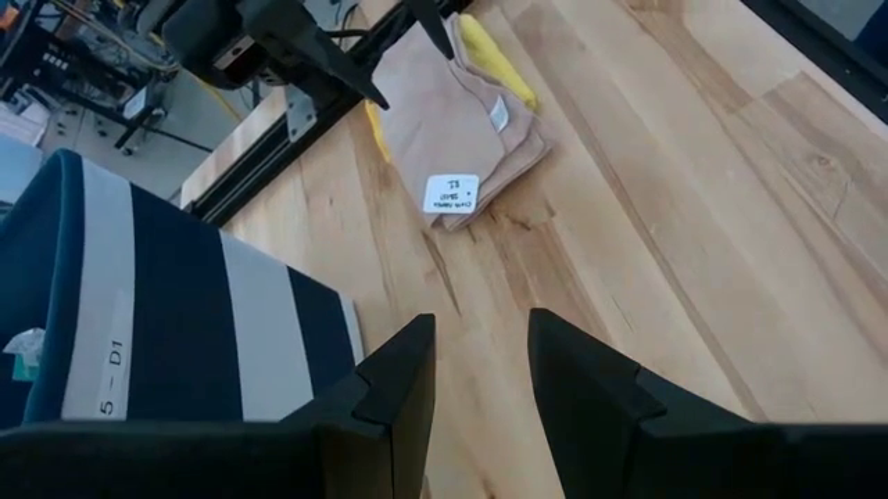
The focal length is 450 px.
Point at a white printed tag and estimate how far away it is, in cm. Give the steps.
Position in the image: (450, 193)
Edges: (451, 175), (451, 214)
Span in pixels = 214 - 175 = 39 px
Physical span: about 3.6 cm
Distance from the camera = focal length * physical span / span in pixels = 450 * 3.6 / 39 = 41.5 cm
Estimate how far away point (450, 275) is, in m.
0.395
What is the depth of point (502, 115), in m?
0.382
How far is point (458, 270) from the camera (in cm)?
39.2
